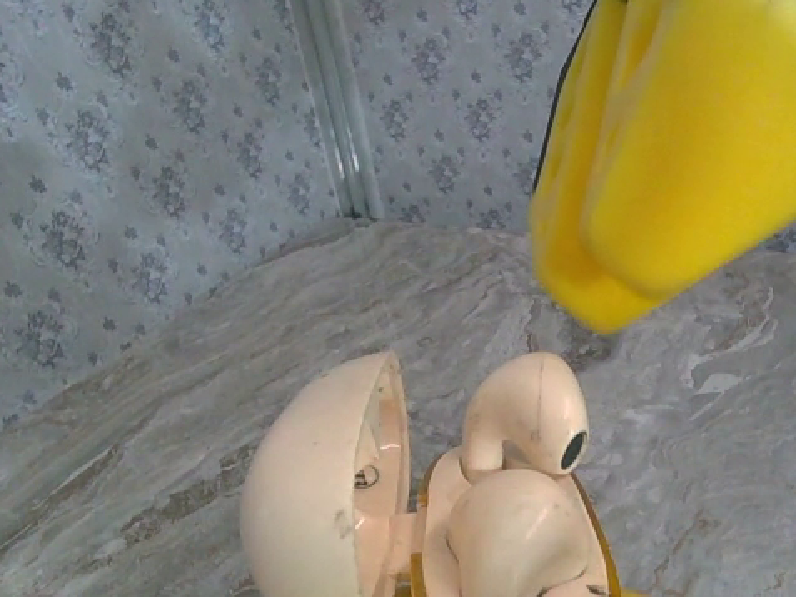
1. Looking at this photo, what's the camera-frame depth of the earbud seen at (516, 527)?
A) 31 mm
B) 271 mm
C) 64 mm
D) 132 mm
C) 64 mm
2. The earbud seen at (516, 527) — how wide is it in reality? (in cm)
1.4 cm
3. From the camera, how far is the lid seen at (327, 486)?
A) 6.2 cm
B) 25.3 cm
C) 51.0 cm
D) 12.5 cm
A) 6.2 cm
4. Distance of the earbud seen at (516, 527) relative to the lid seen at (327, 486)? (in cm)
1.9 cm
